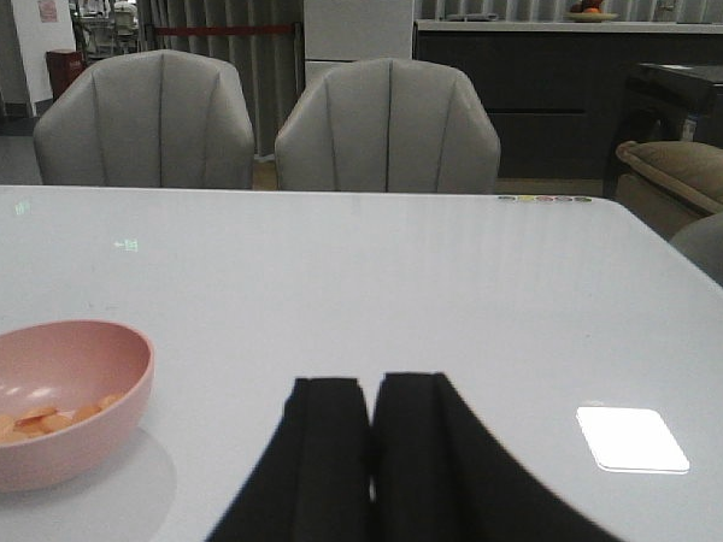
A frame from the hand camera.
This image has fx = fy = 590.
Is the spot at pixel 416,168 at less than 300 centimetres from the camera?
yes
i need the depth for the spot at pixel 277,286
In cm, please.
61.0 centimetres
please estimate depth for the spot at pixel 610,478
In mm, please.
371 millimetres
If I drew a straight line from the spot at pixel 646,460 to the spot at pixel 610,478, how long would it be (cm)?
3.4 centimetres
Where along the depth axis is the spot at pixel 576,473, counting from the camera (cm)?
37.4 centimetres
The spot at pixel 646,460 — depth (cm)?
38.7 centimetres
